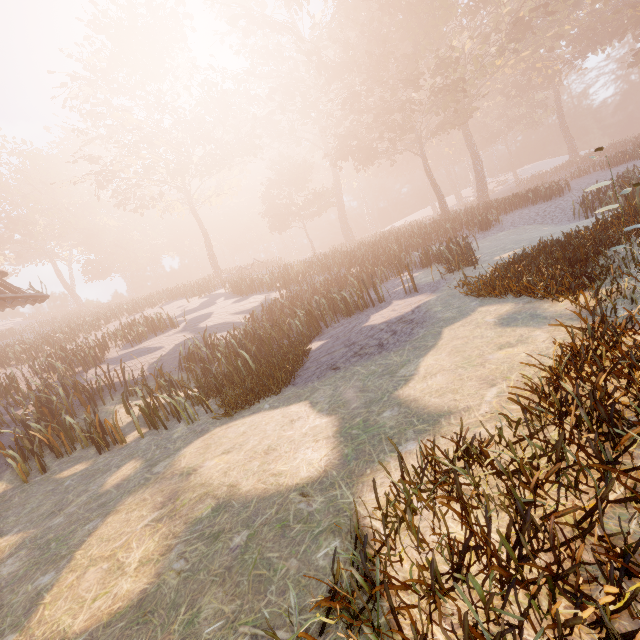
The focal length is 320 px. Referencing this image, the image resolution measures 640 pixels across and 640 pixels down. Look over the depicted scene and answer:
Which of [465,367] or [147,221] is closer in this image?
[465,367]

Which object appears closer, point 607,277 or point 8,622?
point 8,622

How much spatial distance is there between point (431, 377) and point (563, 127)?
66209 mm

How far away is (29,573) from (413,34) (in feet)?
132

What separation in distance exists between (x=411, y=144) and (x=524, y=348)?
40.1 metres

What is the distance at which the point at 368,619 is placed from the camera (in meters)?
2.17

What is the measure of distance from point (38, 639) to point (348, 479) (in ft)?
11.4

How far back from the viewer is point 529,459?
2746 millimetres

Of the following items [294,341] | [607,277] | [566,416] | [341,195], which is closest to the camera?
[566,416]

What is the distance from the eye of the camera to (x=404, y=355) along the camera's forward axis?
650 cm

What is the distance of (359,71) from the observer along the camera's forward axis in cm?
3044

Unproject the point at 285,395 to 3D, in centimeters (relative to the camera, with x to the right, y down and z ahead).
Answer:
(-76, 167, 708)

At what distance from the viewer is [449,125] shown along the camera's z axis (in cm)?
3712

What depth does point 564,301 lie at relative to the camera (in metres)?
6.04

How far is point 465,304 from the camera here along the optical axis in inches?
320

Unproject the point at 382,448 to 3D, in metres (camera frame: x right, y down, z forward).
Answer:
(0.77, 1.57, 3.92)

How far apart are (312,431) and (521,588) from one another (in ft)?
11.0

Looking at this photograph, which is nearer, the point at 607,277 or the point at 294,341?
the point at 607,277

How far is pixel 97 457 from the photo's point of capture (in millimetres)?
8156

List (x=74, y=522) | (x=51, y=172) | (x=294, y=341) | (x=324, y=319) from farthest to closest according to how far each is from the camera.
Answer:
1. (x=51, y=172)
2. (x=324, y=319)
3. (x=294, y=341)
4. (x=74, y=522)

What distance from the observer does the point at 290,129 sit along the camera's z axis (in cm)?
3856

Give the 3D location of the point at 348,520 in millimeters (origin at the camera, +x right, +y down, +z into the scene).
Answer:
(274, 1929, 3078)

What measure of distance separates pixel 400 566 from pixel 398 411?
7.39ft
